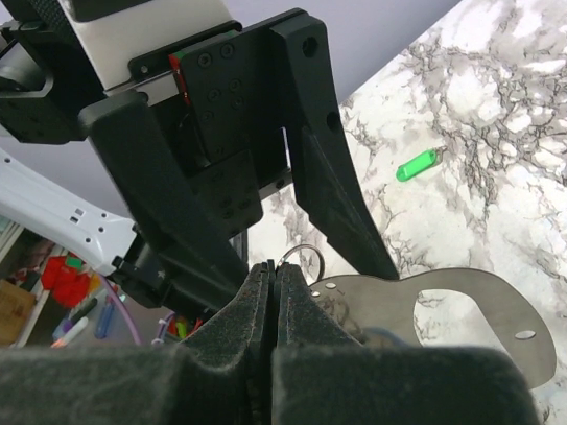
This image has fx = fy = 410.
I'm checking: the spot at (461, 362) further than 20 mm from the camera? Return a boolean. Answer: True
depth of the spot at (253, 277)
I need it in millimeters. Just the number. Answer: 128
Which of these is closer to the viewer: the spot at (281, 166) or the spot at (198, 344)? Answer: spot at (198, 344)
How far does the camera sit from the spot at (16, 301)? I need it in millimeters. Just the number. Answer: 2173
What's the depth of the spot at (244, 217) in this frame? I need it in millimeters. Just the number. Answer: 209
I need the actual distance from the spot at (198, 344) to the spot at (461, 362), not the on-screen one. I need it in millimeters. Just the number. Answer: 57
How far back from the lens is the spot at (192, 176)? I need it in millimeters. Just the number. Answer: 175
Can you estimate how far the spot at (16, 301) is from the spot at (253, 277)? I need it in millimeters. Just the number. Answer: 2517
